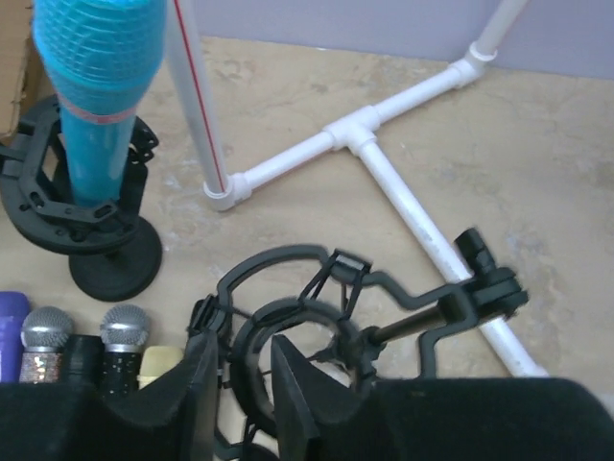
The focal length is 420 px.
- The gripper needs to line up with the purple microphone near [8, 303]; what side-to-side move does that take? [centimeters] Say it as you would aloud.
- Left: twenty-six centimetres
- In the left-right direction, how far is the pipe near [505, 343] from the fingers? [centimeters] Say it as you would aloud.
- Right: twenty-six centimetres
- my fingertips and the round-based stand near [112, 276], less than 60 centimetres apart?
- Yes
